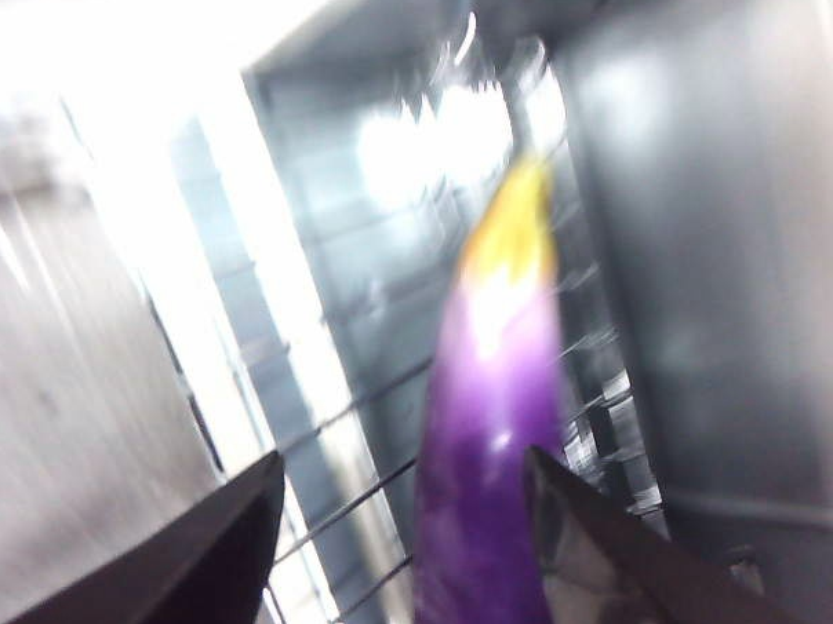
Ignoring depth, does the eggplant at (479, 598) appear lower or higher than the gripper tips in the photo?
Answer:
lower
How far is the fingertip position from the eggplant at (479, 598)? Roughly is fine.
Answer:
5 centimetres
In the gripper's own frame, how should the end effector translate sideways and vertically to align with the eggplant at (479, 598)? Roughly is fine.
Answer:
right: 2 centimetres, down: 4 centimetres
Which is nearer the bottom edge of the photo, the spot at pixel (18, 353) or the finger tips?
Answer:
the finger tips
